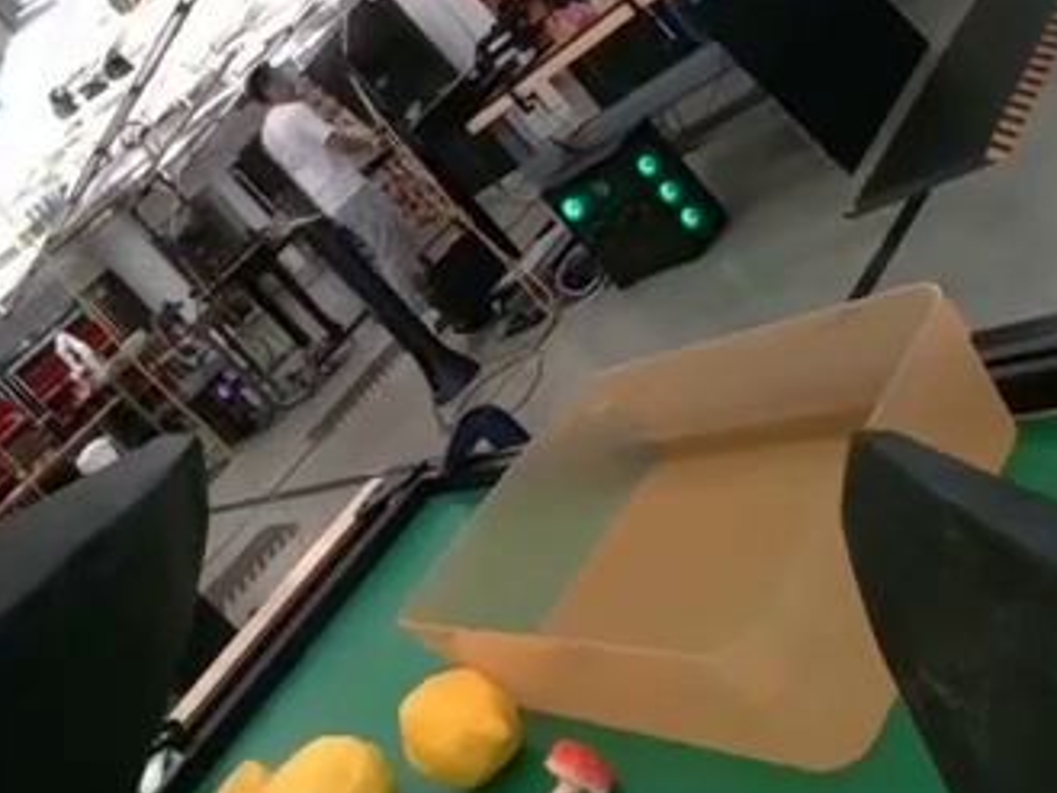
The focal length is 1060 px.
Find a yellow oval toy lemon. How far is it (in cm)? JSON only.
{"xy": [457, 717], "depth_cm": 47.9}
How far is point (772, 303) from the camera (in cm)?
289.0
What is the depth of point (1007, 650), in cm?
8.0
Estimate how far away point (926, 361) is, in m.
0.387
